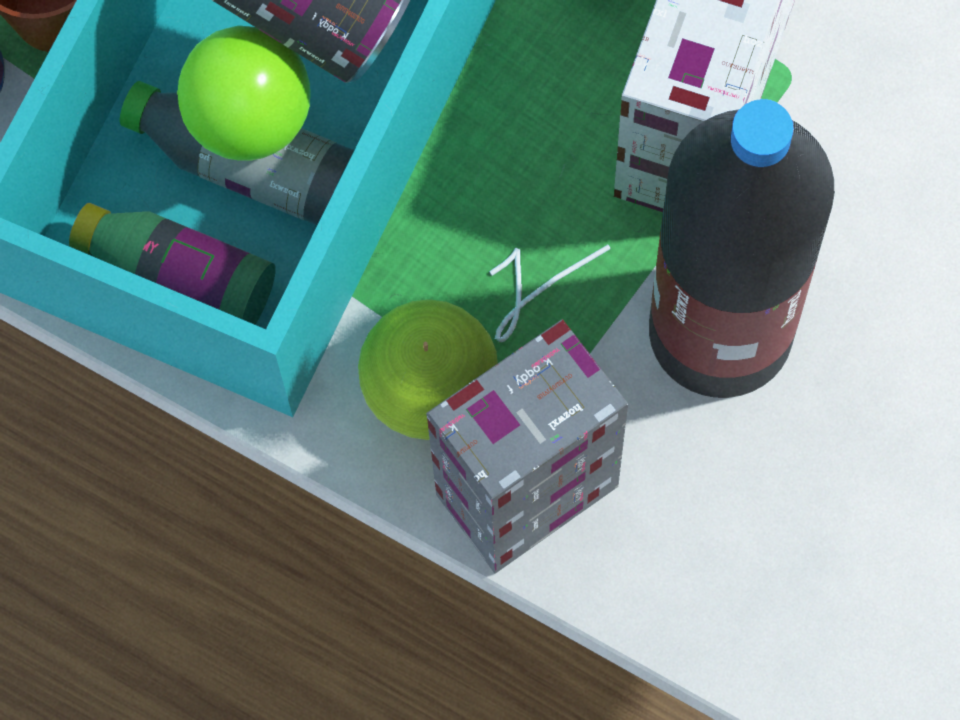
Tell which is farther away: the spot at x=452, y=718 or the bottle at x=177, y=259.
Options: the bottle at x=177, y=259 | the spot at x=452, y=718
the spot at x=452, y=718
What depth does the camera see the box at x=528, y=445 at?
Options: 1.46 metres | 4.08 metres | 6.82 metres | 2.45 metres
1.46 metres
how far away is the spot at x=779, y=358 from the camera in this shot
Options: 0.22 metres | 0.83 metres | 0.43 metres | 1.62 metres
1.62 metres
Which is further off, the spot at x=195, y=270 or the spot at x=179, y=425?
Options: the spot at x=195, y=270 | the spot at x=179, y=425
the spot at x=179, y=425
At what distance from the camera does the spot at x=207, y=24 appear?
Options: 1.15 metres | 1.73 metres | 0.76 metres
1.73 metres
